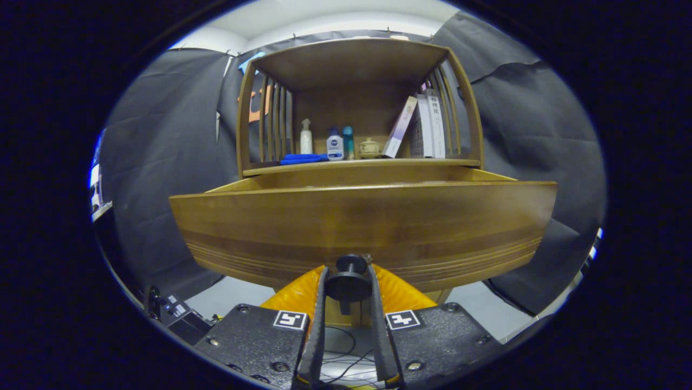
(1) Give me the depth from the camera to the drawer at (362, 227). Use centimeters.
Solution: Approx. 13.9 centimeters
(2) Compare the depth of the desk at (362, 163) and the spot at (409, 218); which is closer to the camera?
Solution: The spot at (409, 218)
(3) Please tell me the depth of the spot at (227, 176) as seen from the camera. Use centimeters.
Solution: Approx. 101.7 centimeters
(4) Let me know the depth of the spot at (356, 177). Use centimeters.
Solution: Approx. 34.0 centimeters
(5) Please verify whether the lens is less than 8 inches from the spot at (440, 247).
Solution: Yes
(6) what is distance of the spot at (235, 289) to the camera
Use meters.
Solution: Approx. 0.853 meters
